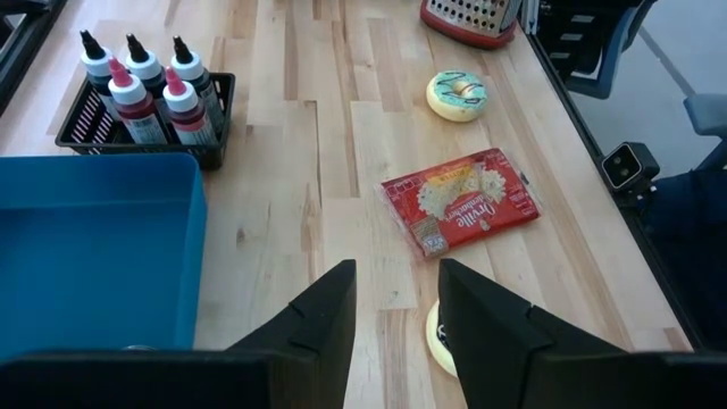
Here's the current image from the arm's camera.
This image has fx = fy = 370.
**Which one, the small dark bottle seen at [193, 73] or the grater, is not the leftmost of the two?**
the grater

**If the camera were centred on the small dark bottle seen at [193, 73] and should pan to centre the donut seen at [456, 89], which pan direction would be an error, left or right?**
left

**In a depth image where larger numbers mean farther from the camera, which would have the larger value, the grater or the small dark bottle seen at [193, 73]?**
the grater

**Rotating the image by a half turn, which half holds the grater, left or right?**
left

**Leaving out the nearer of the small dark bottle seen at [193, 73] and the grater to the camera, is the small dark bottle seen at [193, 73] the one left?**
no

